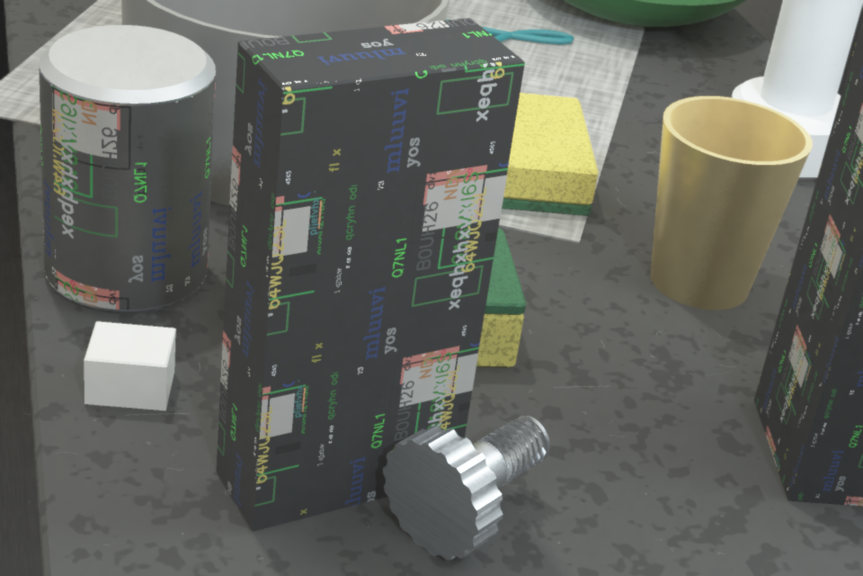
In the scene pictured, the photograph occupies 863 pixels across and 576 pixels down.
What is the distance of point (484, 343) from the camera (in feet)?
2.176

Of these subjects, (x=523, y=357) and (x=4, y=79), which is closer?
(x=523, y=357)

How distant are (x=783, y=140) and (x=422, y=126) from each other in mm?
287

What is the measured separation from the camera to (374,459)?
1.887 ft

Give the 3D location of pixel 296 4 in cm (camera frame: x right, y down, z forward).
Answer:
(-7.9, -16.5, 87.7)

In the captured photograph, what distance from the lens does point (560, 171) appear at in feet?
2.568

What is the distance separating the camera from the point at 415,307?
54.3 centimetres

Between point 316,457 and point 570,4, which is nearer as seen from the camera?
point 316,457

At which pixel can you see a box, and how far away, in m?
(356, 254), 0.517 m

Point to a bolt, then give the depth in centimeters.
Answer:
[458,482], 54.0 centimeters

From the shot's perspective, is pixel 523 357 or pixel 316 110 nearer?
pixel 316 110

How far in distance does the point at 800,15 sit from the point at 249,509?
0.446 m

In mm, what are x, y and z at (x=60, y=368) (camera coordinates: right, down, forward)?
(-156, 34, 636)

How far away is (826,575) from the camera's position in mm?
582

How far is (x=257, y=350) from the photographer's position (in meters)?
0.527

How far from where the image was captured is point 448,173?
51.7 cm

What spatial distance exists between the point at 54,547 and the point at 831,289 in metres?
0.309

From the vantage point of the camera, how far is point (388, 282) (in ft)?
1.741

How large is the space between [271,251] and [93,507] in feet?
0.448
